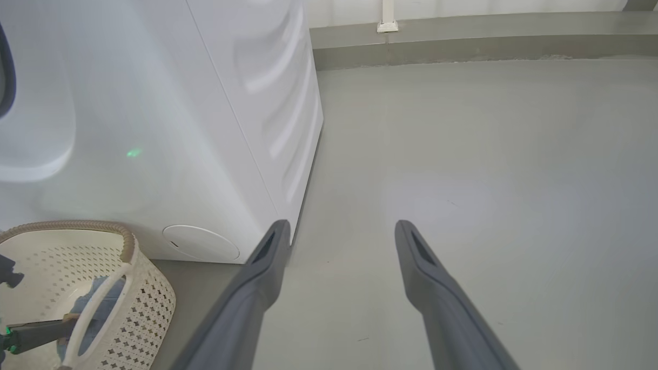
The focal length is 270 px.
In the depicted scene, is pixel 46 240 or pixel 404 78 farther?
pixel 404 78

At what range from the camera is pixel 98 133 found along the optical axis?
0.779 ft

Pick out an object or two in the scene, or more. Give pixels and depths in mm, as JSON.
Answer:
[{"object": "white washing machine", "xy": [203, 99], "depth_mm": 219}, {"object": "low grey kerb", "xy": [475, 39], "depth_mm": 775}, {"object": "basket", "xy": [129, 244], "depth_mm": 314}]

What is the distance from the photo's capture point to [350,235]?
1.437 ft

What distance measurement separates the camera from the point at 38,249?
395mm

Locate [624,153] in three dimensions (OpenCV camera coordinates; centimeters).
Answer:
(56.1, -6.0, 46.6)

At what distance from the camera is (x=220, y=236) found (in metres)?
0.347

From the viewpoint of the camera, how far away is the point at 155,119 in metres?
0.216

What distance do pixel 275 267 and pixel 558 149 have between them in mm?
636

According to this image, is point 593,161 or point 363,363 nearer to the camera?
point 363,363

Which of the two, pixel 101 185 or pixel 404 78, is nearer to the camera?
pixel 101 185

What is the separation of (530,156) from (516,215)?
0.542 ft

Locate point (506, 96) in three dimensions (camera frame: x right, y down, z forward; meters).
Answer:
(0.456, -0.226, 0.661)

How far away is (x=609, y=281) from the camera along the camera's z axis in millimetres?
321

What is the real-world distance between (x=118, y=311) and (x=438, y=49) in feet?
3.155

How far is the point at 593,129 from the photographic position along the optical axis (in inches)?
20.69

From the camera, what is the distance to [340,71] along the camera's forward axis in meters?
0.919

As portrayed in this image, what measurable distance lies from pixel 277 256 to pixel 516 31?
3.393 feet
